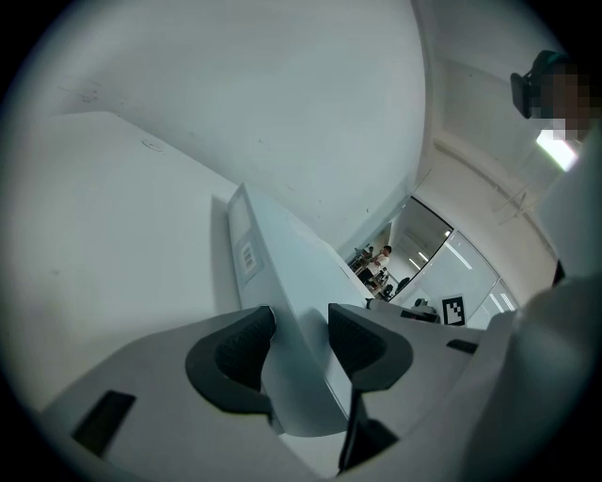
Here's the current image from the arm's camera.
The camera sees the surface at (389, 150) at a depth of 878 mm.
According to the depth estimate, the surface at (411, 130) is 813 mm from the camera.
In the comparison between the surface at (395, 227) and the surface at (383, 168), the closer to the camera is the surface at (383, 168).
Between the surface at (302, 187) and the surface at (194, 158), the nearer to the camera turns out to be the surface at (194, 158).
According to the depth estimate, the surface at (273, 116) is 428 mm from the camera.
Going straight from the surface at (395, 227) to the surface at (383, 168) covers 3291 mm.
